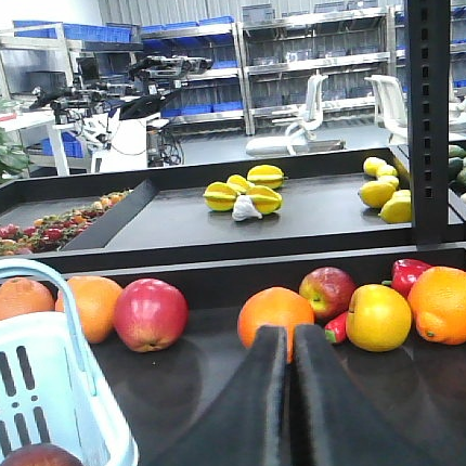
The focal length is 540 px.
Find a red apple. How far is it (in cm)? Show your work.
Pixel: (152, 309)
Opposite edges: (115, 315), (188, 315)
Span in the image = 188 - 115 = 73 px
True span ≈ 9.4 cm
Distance from the camera = focal length · true span / span in the image = 540 · 9.4 / 73 = 69.5 cm
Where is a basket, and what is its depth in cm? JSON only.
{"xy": [24, 382], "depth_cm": 50.8}
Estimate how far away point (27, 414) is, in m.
0.512
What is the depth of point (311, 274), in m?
0.762
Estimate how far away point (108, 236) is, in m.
1.223
